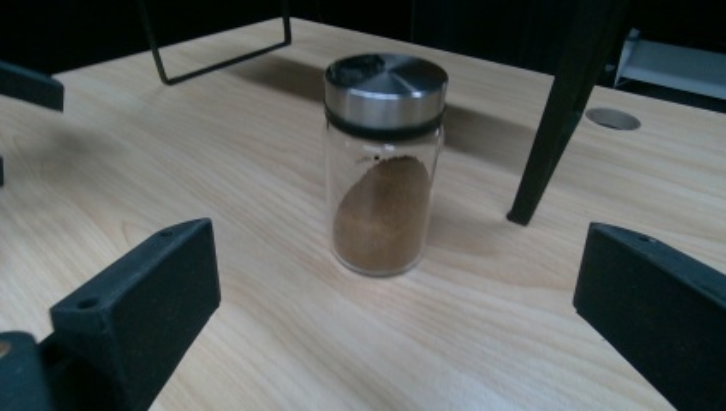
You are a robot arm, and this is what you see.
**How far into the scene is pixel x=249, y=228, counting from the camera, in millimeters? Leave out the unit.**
198

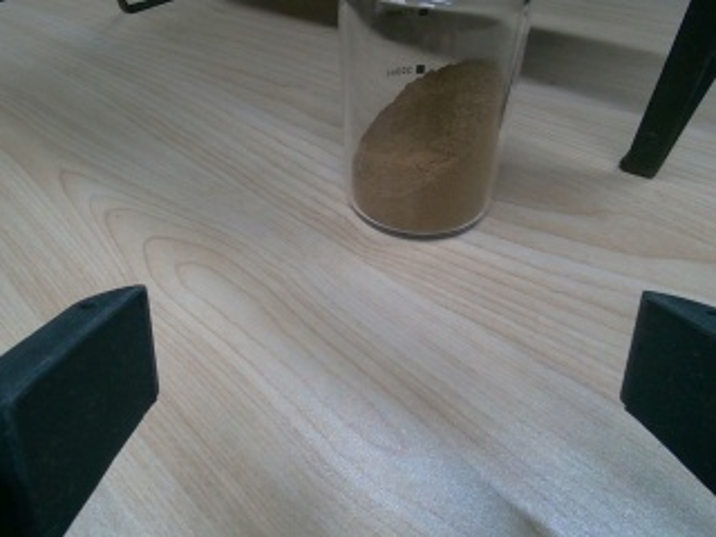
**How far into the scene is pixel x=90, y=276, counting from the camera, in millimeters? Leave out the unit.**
146

